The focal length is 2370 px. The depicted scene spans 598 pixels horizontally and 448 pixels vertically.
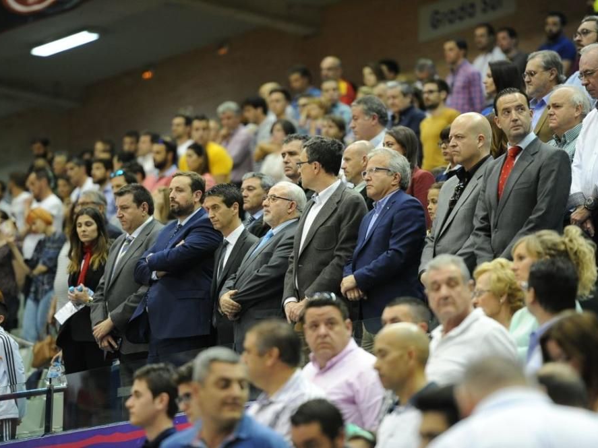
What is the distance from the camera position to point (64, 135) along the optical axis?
39330 mm

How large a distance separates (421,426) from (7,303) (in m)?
14.3

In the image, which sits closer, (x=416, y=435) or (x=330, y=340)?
(x=416, y=435)

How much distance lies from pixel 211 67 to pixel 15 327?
523 inches

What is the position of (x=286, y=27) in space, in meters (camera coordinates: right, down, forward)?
(-0.18, -2.73, 32.81)

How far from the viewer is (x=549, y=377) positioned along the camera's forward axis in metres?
7.75

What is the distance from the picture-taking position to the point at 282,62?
34.0 meters

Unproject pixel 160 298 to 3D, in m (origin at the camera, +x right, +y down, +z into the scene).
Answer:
(-0.93, 0.50, 15.93)

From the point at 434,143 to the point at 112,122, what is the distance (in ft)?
60.0

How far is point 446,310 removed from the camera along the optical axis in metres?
10.3

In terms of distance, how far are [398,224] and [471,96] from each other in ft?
31.6

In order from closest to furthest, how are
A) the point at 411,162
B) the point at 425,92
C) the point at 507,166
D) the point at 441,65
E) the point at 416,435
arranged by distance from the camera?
the point at 416,435, the point at 507,166, the point at 411,162, the point at 425,92, the point at 441,65

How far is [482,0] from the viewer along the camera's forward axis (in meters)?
29.5

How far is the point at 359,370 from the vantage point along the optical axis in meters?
10.7

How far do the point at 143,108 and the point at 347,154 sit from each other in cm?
2156

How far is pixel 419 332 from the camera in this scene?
9814 mm

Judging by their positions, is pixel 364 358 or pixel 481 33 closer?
pixel 364 358

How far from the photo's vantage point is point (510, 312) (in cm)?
1141

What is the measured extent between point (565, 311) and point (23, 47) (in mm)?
23026

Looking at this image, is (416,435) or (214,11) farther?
(214,11)

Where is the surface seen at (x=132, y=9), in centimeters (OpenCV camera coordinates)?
(-207, -267, 2945)

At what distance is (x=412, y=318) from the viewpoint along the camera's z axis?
1091cm

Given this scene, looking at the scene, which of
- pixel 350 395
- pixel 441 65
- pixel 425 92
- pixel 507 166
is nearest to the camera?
pixel 350 395
